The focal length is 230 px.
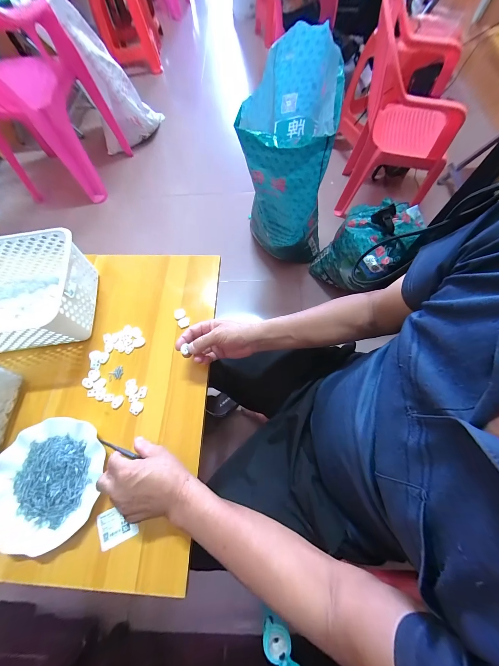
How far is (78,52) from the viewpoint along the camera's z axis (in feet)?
3.37

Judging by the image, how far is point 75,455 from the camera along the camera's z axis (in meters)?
0.39

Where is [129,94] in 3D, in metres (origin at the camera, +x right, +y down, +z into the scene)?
(-0.648, -1.281, 1.251)

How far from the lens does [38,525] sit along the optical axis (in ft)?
1.17

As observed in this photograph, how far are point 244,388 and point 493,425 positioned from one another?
0.49 metres

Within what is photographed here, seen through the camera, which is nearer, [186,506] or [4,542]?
[186,506]

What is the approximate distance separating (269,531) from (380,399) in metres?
0.23

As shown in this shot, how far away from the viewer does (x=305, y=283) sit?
1173 mm

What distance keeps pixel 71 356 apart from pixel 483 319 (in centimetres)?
62.5

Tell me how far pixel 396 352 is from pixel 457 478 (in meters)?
0.13

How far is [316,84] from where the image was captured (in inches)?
27.29

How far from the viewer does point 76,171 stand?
1.24 m

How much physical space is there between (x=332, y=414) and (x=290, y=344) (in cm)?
13.3

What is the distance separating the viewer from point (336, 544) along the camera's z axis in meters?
0.37

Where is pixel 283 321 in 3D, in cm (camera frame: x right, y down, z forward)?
(5.9, -2.0, 41.0)

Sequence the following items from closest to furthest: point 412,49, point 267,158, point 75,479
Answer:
point 75,479 → point 267,158 → point 412,49

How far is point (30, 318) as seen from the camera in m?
0.49

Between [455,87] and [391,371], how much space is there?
203.7cm

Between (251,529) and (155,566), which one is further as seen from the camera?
(155,566)

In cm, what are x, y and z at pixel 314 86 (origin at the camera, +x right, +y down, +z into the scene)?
(19.5, -74.1, 69.9)

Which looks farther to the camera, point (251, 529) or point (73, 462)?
point (73, 462)

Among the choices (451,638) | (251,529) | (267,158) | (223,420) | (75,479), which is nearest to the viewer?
(451,638)

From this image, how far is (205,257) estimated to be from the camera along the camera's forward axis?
21.79 inches
